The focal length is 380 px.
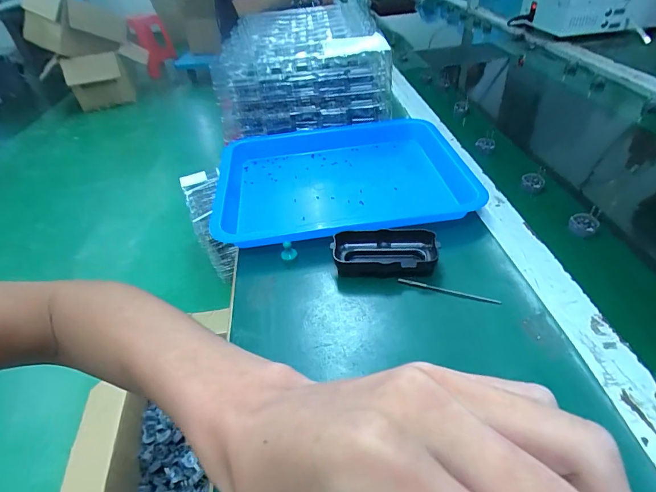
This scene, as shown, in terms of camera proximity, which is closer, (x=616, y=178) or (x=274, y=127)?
(x=274, y=127)

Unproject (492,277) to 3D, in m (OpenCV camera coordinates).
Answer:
(0.166, 0.031, 0.384)

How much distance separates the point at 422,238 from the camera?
41.8 cm

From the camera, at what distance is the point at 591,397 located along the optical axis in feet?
0.927

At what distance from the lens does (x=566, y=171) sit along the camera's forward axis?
127.0 cm

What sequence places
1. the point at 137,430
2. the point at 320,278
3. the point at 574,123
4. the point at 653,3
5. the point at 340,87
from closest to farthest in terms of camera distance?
the point at 320,278, the point at 340,87, the point at 137,430, the point at 653,3, the point at 574,123

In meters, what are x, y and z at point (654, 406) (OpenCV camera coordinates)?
(0.241, 0.119, 0.281)

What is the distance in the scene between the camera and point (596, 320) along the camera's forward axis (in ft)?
1.119

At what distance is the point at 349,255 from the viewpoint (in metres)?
0.428

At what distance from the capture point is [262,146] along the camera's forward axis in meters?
0.617

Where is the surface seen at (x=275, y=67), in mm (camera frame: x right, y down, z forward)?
(-86, -293, 625)

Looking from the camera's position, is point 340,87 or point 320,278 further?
point 340,87

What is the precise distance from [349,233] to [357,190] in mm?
112

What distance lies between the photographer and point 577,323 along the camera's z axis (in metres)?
0.339

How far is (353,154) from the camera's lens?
62.1 centimetres

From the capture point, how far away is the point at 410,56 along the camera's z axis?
3.456 ft

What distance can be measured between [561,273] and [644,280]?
182 millimetres

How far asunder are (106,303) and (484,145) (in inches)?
22.59

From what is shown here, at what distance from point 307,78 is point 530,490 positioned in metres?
0.629

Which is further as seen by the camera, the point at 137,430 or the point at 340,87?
the point at 137,430

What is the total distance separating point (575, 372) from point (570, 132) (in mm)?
1127

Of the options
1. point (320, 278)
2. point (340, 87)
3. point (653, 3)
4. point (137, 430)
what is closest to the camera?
point (320, 278)

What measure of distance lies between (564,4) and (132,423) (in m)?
1.423
